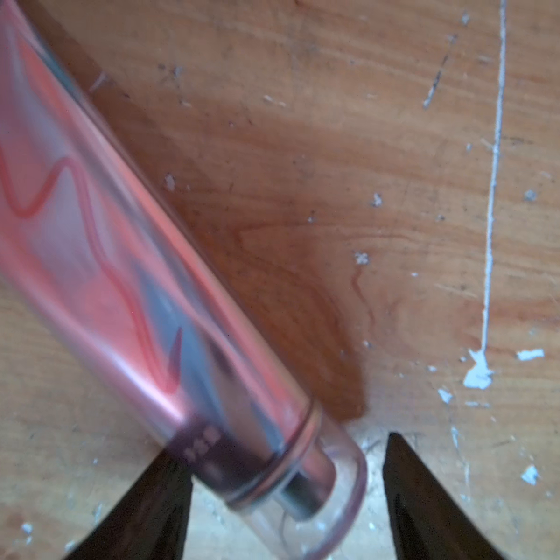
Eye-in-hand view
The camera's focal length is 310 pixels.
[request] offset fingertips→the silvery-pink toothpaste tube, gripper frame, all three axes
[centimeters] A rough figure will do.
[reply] 1 cm to the left; 2 cm up; 1 cm back
